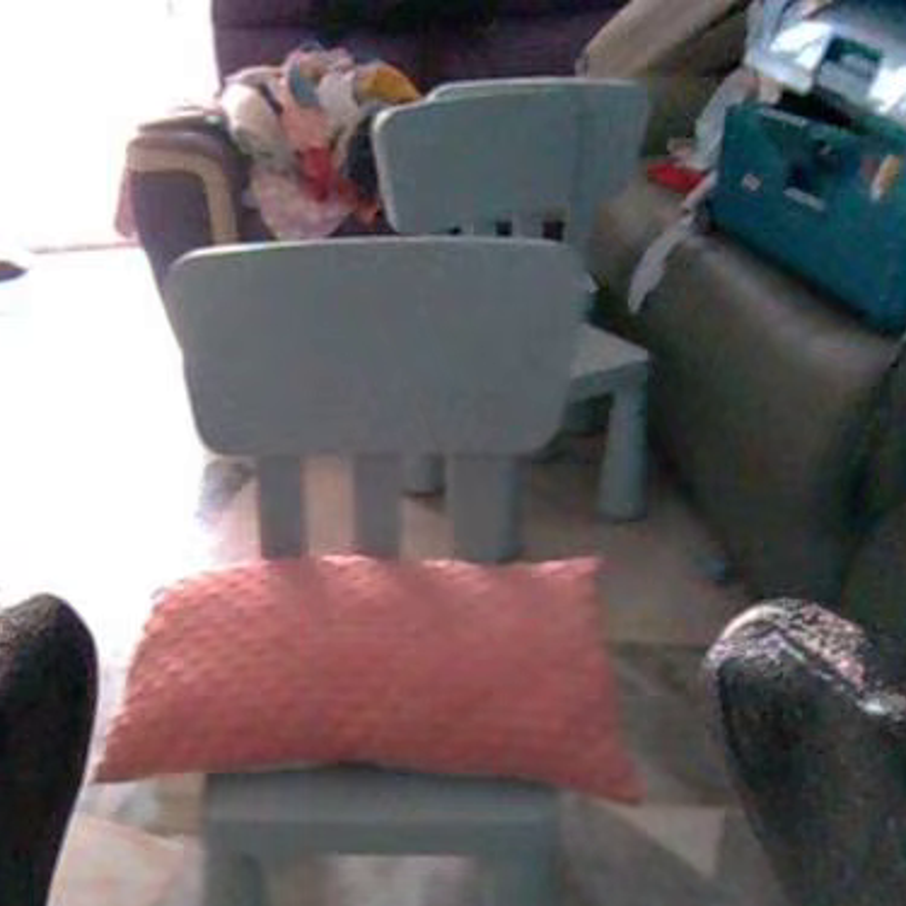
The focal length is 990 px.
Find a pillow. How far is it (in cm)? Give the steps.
Pixel: (443, 665)
Endpoints: (133, 660), (611, 680)
Size in pixels = √((611 - 133)² + (680 - 660)²) = 478 px
True size ≈ 39.3 cm
Depth = focal length · true size / size in pixels = 990 · 39.3 / 478 = 81.4 cm
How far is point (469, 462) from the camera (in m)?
0.908
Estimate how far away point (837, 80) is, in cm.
115.5
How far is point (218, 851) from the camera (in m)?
0.807
